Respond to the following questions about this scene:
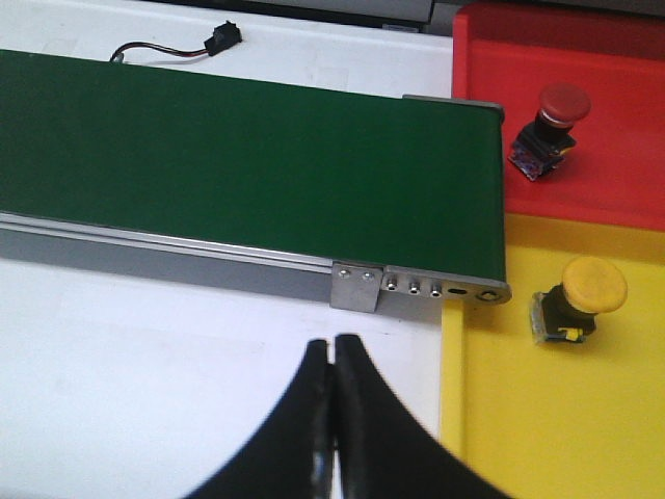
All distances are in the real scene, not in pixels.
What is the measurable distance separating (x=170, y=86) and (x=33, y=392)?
0.24 meters

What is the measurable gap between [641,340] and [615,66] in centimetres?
29.9

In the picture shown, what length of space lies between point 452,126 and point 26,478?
1.226 ft

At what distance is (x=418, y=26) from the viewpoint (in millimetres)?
555

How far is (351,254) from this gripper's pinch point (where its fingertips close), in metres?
0.21

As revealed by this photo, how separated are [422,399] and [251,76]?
349 millimetres

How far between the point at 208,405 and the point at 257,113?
0.21m

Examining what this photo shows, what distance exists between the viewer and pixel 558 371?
356 mm

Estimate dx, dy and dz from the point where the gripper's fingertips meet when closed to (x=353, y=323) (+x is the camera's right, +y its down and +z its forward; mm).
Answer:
(12, 32, 262)

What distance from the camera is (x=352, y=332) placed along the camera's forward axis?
14.80 inches

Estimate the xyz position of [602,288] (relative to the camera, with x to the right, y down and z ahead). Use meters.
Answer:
(0.161, 0.030, 0.311)

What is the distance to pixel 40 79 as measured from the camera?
407 millimetres

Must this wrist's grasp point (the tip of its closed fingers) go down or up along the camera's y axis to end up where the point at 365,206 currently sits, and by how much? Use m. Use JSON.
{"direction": "up", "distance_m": 0.054}

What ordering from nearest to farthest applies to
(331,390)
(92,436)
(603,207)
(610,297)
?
(331,390) < (610,297) < (92,436) < (603,207)

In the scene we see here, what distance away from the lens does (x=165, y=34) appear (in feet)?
1.80

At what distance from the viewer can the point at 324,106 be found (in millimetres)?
394

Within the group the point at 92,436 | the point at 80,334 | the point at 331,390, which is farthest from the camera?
the point at 80,334

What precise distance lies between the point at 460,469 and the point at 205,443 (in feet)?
1.00

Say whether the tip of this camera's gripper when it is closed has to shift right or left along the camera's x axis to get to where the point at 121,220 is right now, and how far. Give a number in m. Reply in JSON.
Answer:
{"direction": "left", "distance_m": 0.143}

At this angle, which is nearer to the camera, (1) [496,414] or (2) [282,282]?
(1) [496,414]

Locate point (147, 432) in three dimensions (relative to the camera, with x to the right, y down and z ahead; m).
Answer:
(-0.124, 0.128, 0.338)

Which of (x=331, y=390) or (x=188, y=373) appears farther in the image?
(x=188, y=373)

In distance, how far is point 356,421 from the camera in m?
0.08

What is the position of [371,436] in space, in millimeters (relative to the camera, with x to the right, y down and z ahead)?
(5, 29, 75)

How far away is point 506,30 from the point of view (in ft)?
1.73

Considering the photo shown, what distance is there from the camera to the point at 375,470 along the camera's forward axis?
6.7 cm

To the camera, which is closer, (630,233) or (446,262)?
(446,262)
